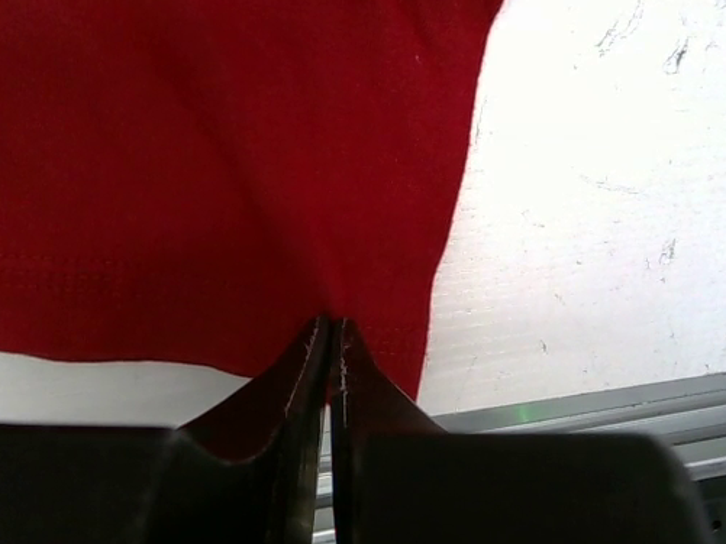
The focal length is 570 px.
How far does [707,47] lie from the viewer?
143mm

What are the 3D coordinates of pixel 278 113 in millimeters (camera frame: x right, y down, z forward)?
(-19, -37, 131)

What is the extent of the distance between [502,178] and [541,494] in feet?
0.41

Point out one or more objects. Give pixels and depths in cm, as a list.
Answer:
- dark red shirt (183, 104): 12.7 cm

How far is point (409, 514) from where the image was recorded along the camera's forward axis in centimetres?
3.1

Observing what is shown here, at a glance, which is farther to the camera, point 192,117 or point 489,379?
point 489,379

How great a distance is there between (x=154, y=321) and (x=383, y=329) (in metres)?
0.06

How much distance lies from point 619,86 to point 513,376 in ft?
0.29

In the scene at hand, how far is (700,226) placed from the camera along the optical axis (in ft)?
0.55

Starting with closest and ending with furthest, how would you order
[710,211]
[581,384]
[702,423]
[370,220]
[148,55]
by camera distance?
[148,55]
[370,220]
[710,211]
[581,384]
[702,423]

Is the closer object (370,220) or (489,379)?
(370,220)

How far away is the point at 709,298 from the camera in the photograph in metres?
0.18

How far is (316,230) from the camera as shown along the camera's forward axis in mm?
142

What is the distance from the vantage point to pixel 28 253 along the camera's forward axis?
0.432ft

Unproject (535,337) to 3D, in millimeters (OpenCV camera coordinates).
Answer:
(52, 20, 174)

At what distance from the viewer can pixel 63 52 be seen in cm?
11.8

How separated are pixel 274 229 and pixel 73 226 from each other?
4.7cm

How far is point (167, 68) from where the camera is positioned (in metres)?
0.12
